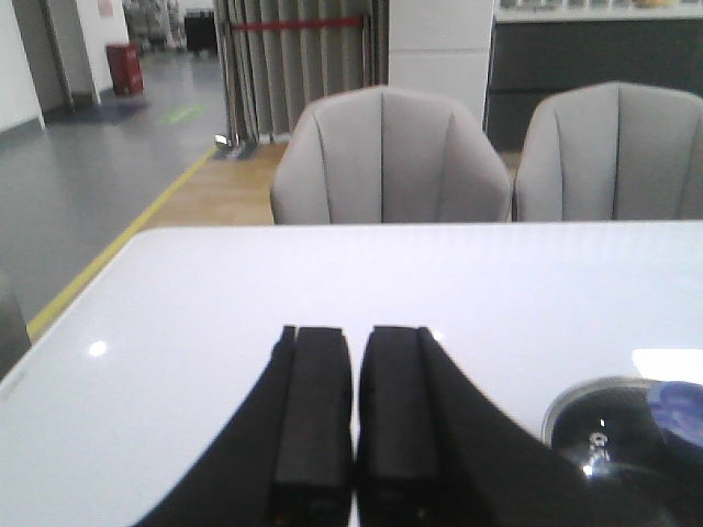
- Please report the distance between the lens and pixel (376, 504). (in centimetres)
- ~7.8 cm
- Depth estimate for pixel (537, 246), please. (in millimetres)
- ~828 mm
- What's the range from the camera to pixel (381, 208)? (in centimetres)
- ~119.8 cm
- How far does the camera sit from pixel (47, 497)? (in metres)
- ~0.448 m
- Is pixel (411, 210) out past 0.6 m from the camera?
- Yes
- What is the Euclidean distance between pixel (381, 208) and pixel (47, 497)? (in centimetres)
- ~86.2 cm
